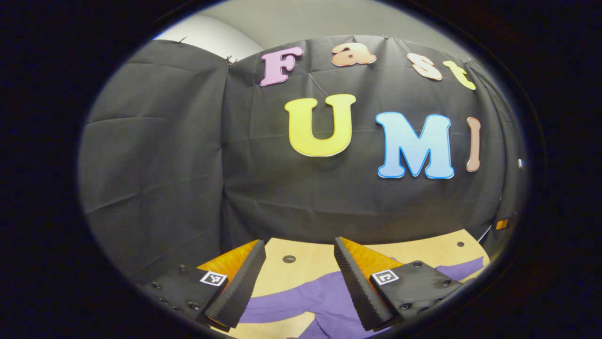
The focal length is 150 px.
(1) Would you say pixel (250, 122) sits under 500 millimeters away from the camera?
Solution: no
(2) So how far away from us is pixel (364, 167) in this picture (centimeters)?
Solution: 64.6 centimeters
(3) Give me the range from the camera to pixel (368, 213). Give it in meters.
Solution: 0.646 meters
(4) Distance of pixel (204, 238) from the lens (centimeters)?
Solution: 78.2 centimeters
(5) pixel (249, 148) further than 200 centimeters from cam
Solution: no
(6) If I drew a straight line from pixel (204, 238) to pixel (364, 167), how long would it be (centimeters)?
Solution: 109.8 centimeters
